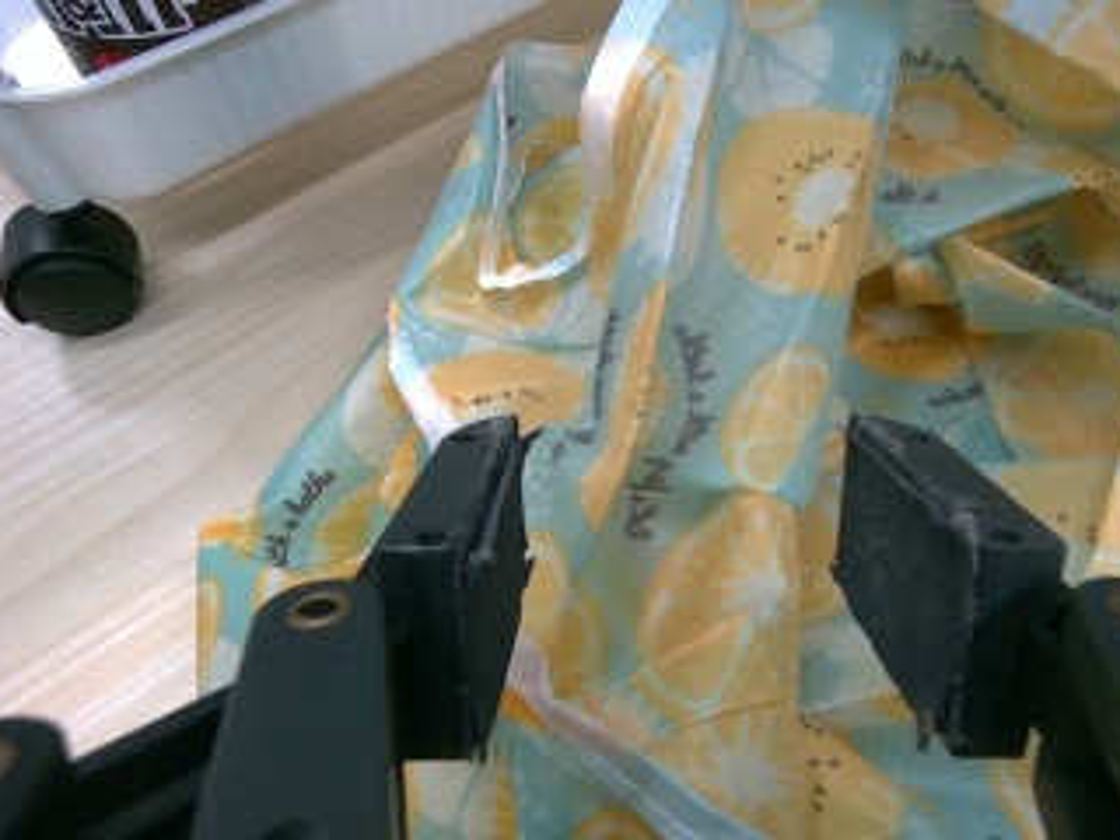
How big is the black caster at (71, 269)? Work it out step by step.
True span ≈ 3.8 cm
Opposite edges: (71, 208), (71, 334)
Span in pixels = 334 − 208 = 126 px
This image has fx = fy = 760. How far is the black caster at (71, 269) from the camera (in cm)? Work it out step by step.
Distance from the camera = focal length × true span / span in pixels = 760 × 3.8 / 126 = 22.9 cm
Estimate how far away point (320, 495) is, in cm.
18.7
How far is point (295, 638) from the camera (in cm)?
6.3
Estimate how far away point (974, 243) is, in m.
0.20
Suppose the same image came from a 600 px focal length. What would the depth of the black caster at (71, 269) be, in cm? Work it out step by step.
Distance from the camera = focal length × true span / span in pixels = 600 × 3.8 / 126 = 18.1 cm
